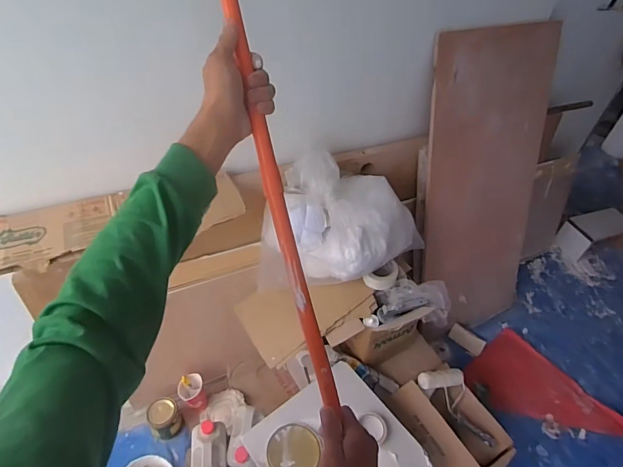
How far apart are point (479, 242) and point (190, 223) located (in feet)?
5.447

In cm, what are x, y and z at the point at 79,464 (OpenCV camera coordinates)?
(-14.3, 14.3, 25.5)

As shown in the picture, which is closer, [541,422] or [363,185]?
[363,185]

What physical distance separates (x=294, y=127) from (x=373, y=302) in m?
0.615

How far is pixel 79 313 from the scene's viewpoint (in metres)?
0.345

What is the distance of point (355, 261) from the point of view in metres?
1.200

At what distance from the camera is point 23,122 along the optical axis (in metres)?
1.184

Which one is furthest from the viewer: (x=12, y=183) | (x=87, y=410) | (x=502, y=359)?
(x=502, y=359)

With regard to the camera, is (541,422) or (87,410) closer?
(87,410)

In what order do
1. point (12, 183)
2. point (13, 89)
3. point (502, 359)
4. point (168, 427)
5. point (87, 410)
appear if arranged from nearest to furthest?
point (87, 410)
point (13, 89)
point (12, 183)
point (168, 427)
point (502, 359)

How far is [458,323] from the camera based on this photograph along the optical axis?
6.387ft

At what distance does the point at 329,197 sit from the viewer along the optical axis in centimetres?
129.3

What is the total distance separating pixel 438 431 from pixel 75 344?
1323 millimetres

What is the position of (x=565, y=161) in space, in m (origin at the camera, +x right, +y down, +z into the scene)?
(1.341, -0.378, 2.155)

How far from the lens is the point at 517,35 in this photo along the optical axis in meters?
1.416

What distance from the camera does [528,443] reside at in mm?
1632

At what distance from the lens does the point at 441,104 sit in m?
1.451

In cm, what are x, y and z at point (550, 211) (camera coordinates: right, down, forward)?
(131.1, -12.3, 224.7)

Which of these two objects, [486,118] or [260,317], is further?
[486,118]

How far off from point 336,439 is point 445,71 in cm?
128.3

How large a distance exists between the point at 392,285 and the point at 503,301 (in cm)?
94.3

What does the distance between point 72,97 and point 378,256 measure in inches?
39.62

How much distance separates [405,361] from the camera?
1576mm
